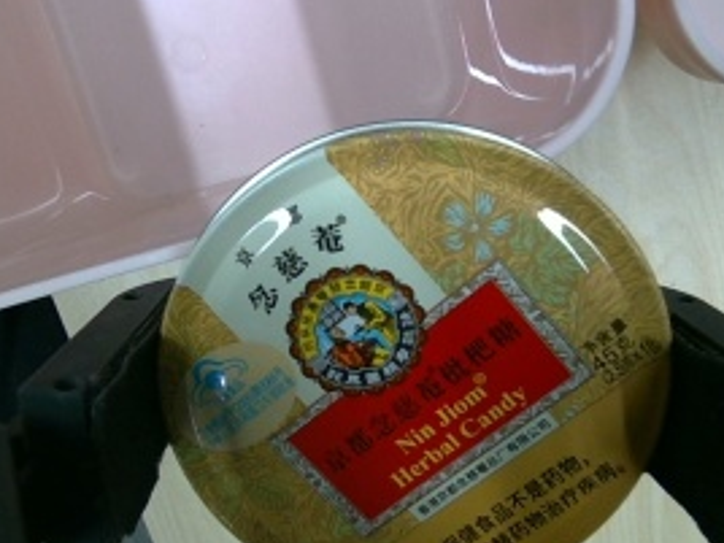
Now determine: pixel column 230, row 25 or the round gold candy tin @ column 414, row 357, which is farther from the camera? pixel column 230, row 25
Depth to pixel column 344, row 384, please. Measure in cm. 7.0
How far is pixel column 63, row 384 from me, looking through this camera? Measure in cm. 6.1
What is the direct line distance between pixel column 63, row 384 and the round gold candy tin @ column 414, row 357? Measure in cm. 3.9
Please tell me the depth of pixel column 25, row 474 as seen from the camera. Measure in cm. 6.1
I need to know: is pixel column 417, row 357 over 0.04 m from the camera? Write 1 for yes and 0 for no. 1
